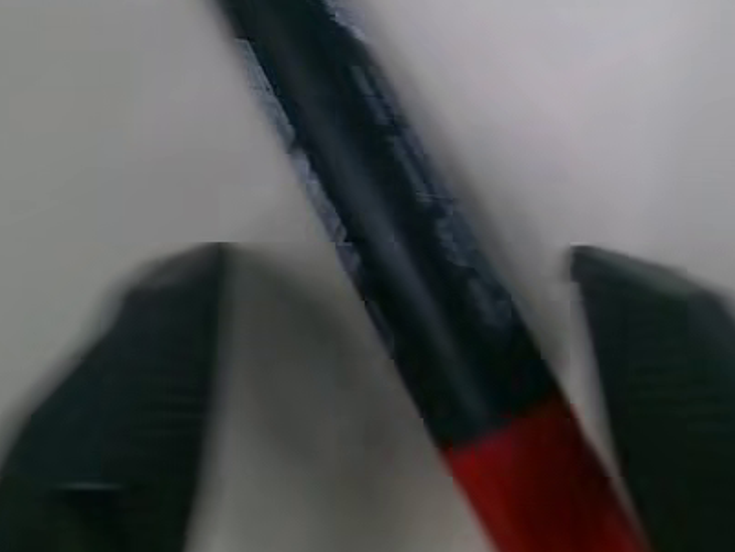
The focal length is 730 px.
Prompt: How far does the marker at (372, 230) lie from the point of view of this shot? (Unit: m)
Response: I'd estimate 0.097 m.

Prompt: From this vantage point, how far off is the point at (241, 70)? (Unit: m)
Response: About 0.118 m.

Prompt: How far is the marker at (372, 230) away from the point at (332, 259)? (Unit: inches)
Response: Just about 0.6 in.

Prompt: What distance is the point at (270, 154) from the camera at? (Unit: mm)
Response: About 114 mm.

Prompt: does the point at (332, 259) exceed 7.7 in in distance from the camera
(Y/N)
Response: N

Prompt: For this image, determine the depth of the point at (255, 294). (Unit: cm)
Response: About 10.7 cm from the camera.

